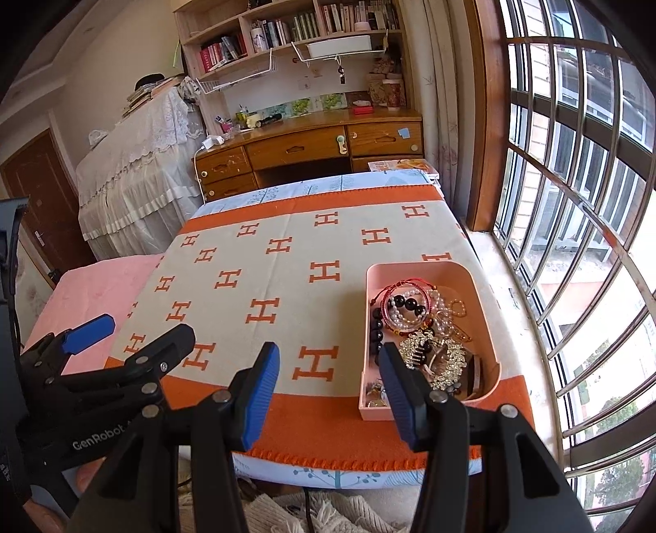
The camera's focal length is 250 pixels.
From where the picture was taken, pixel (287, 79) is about 117.1 centimeters away.
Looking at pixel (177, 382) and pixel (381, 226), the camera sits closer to pixel (177, 382).
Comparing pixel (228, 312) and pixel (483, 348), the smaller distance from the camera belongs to pixel (483, 348).
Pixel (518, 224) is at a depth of 69.6 centimeters.
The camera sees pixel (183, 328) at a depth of 12.9 centimeters.
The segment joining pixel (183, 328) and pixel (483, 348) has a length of 26.4 centimeters.
